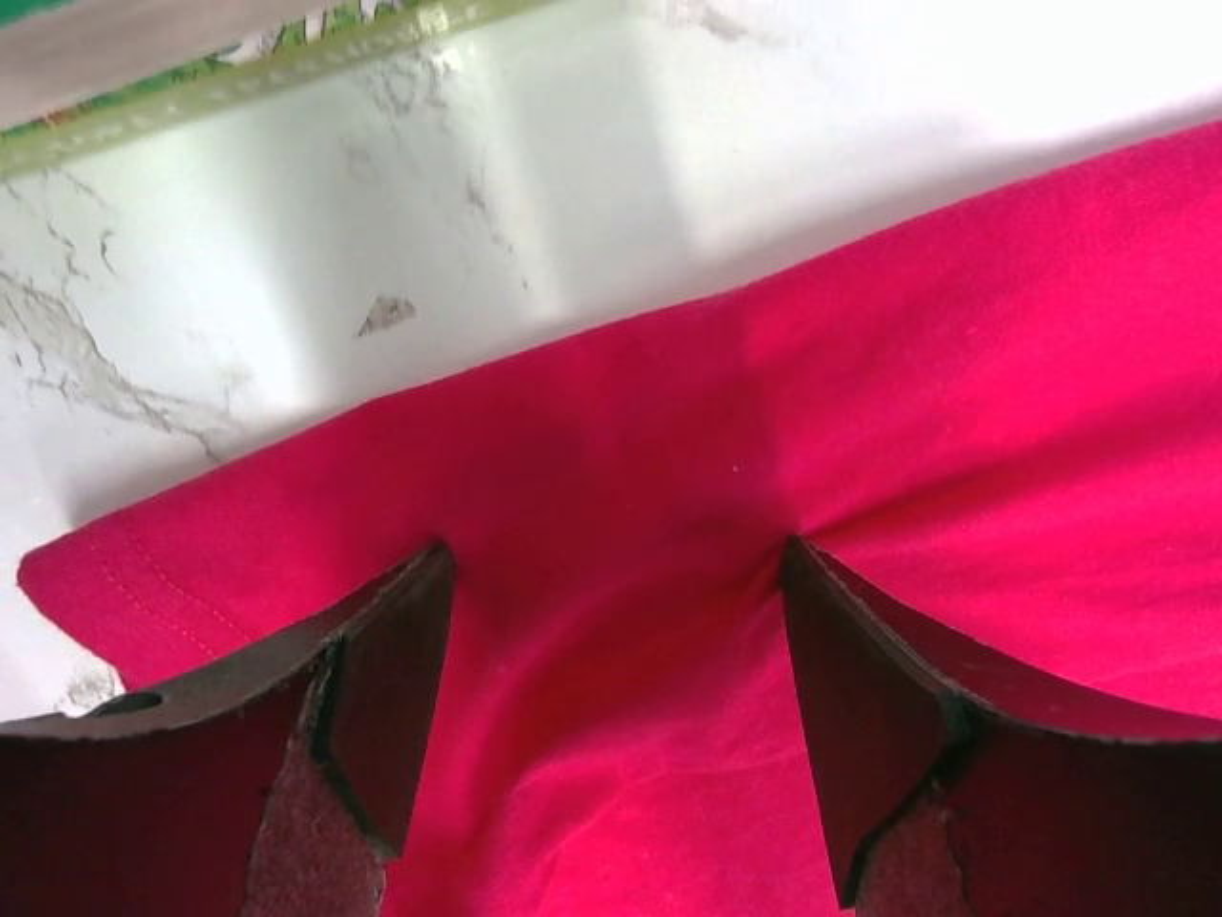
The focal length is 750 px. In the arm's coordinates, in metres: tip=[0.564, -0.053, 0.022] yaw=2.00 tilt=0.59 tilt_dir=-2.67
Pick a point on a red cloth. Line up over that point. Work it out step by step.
Red cloth: at (764, 440)
Where the gripper would land: (613, 555)
Gap right in the image ≈ 0.028 m
Gap up in the image ≈ 0.025 m
Image right, in the arm's axes = (cos(yaw), sin(yaw)) = (cos(2.00), sin(2.00)) = (-0.416, 0.909)
Image up, in the arm's axes = (-sin(yaw), cos(yaw)) = (-0.909, -0.416)
Move = gap right × image right + gap up × image up = 0.028 × (-0.416, 0.909) + 0.025 × (-0.909, -0.416) = (-0.034, 0.015) m
Target = tip + move = (0.564, -0.053) + (-0.034, 0.015) = (0.530, -0.038) m
Length of the move = √((-0.034)² + 0.015²) = 0.037 m
Lined up before moving (within 0.02 m)? 0.037 ≥ 0.02, so no
